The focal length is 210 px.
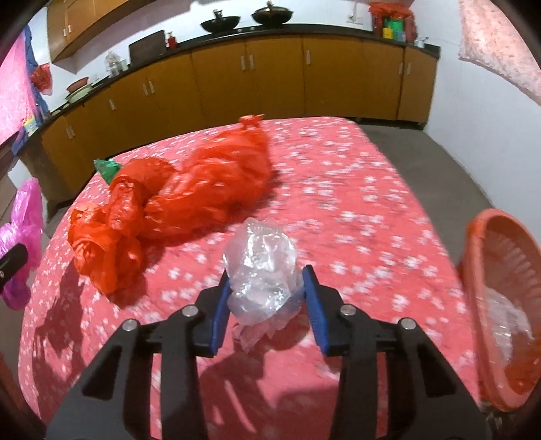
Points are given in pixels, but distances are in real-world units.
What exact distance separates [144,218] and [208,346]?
0.136 meters

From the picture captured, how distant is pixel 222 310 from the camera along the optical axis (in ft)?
0.264

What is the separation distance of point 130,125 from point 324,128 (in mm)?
1754

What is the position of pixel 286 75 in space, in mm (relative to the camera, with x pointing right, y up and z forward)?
(115, 993, 1170)

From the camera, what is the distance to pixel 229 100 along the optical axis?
1.302 meters

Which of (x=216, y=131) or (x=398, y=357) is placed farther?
(x=216, y=131)

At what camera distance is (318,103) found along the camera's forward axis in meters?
1.329

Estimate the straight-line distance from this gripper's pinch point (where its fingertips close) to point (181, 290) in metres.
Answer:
0.073

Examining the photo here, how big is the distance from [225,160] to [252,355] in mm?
146

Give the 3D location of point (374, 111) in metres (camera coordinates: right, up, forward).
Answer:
(0.837, 0.867, 1.339)

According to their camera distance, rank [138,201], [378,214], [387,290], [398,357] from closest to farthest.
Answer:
[398,357]
[387,290]
[138,201]
[378,214]

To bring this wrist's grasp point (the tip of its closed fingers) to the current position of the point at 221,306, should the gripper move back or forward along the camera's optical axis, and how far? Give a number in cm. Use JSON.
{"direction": "back", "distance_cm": 4.8}

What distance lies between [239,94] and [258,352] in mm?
1529

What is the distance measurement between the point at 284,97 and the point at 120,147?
149.8 centimetres

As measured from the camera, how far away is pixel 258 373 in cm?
10.2

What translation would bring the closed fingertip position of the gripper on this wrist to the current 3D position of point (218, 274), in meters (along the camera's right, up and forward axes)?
(-0.040, -0.005, 0.024)

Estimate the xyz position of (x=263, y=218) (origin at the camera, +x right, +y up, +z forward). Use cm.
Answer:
(-0.6, 0.2, 18.9)

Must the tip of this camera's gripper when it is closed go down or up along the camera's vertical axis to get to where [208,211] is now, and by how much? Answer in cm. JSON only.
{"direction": "up", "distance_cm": 4.4}

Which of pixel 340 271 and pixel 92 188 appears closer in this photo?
pixel 340 271

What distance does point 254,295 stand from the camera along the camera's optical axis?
9.0 cm

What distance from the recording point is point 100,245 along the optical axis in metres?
0.110

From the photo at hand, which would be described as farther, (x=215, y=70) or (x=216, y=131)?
(x=215, y=70)

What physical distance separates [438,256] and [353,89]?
154.5 cm

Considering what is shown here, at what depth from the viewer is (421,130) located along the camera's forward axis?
142.1 cm

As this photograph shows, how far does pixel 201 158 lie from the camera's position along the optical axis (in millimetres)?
163

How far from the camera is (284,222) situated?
0.183 meters

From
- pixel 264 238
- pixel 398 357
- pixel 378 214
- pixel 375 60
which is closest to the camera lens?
pixel 398 357
